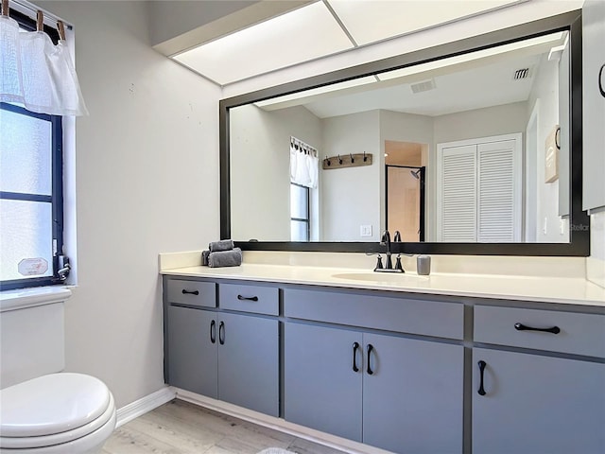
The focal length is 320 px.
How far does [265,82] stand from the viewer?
2.41 m

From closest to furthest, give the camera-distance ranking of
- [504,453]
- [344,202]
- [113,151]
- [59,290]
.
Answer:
1. [504,453]
2. [59,290]
3. [113,151]
4. [344,202]

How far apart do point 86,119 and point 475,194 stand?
2.12 m

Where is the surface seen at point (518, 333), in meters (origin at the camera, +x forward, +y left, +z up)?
(1.19, -0.80, -0.40)

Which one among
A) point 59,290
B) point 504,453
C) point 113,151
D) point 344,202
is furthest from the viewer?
point 344,202

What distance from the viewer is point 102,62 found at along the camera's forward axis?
1.75m

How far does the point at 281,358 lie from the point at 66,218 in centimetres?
132

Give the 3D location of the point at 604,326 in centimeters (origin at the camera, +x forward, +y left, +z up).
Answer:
(107, -101, -33)

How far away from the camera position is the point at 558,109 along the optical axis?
1.62 m

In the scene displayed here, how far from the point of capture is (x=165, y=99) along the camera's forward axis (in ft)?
6.93

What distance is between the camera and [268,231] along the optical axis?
2.46 meters

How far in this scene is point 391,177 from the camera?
204cm

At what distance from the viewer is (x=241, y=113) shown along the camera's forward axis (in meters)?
2.57

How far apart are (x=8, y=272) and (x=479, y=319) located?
2025 millimetres

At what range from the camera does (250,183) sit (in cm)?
258

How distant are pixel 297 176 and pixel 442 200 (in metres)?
1.04

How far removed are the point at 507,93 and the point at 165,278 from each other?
7.47 ft

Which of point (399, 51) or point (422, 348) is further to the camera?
point (399, 51)

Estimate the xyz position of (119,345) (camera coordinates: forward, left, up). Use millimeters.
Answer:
(1821, 1038, -673)

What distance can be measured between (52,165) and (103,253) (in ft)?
1.66

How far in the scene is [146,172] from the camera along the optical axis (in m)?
1.99

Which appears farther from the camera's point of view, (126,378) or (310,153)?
(310,153)
